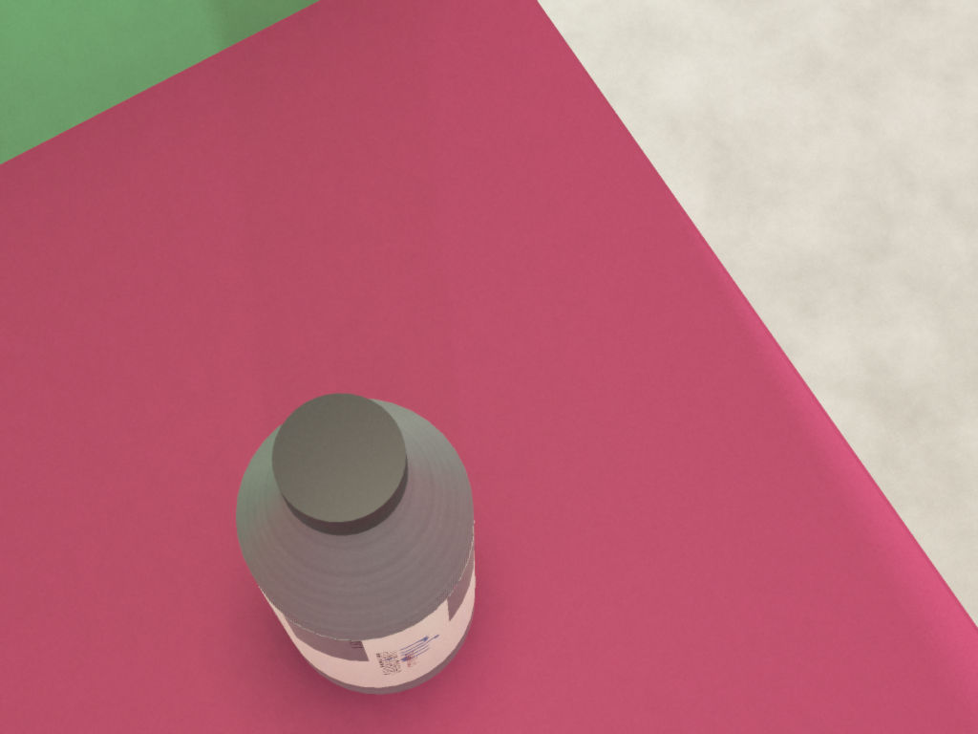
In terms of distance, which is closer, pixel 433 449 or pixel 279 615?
pixel 433 449

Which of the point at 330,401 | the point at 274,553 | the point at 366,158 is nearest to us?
the point at 330,401

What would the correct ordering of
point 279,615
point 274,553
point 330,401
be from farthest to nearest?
point 279,615, point 274,553, point 330,401

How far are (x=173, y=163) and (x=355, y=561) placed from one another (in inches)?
9.04

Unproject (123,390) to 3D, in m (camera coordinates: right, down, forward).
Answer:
(-0.120, 0.008, 0.545)

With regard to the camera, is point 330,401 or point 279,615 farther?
point 279,615

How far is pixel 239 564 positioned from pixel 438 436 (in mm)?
133

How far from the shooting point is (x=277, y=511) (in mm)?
392

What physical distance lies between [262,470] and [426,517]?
0.142 ft

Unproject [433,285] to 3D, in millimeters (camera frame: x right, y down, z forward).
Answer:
(-19, -28, 557)

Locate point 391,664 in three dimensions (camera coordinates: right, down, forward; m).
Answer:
(-0.027, 0.083, 0.462)

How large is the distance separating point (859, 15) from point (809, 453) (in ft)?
2.707

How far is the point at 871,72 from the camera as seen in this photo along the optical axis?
1.269m

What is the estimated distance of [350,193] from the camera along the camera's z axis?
22.38 inches

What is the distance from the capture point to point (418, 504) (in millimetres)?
393

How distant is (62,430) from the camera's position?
1.771 feet

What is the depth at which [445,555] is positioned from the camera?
1.332 ft

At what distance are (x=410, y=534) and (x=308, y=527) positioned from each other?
25 mm

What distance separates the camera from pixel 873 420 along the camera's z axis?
3.859 ft

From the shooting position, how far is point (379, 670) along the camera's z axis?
468mm

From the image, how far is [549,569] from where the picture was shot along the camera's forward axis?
20.69 inches

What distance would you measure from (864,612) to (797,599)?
2.2 centimetres
